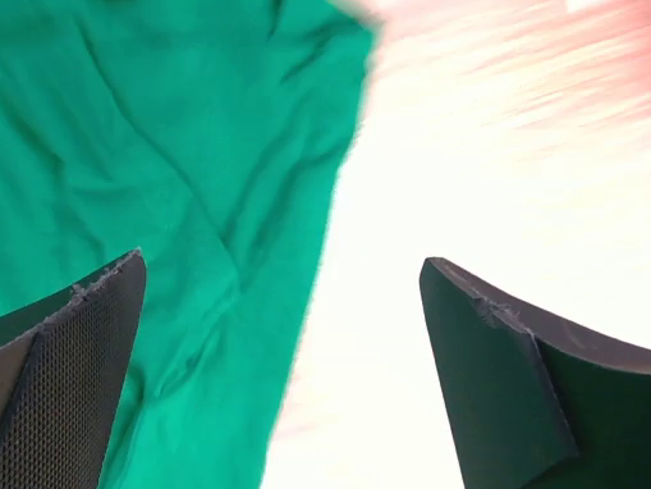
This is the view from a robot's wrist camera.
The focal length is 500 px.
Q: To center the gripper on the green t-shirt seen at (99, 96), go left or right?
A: left
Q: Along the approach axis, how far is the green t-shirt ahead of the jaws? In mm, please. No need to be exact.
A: 120 mm
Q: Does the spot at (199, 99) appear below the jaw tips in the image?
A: no
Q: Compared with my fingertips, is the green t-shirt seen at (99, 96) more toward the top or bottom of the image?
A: top
